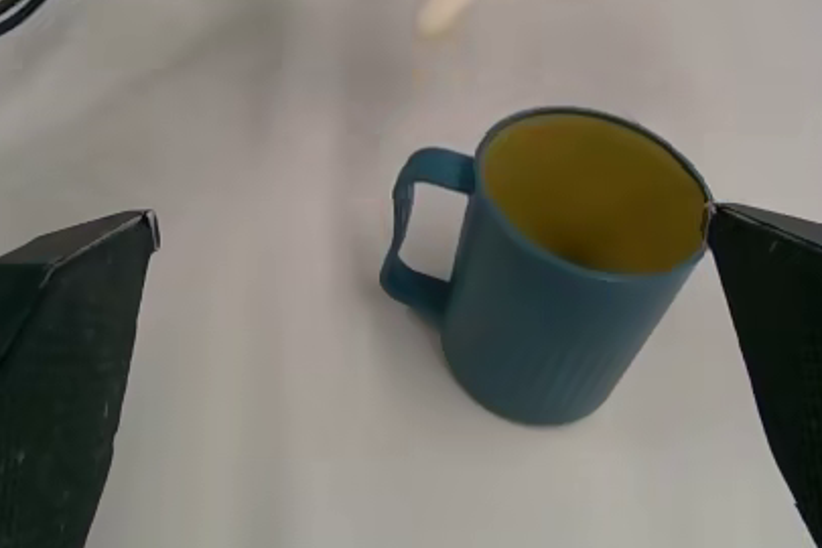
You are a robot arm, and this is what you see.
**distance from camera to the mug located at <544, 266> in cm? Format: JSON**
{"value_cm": 23.3}

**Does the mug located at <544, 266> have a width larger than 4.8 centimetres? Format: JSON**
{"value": true}

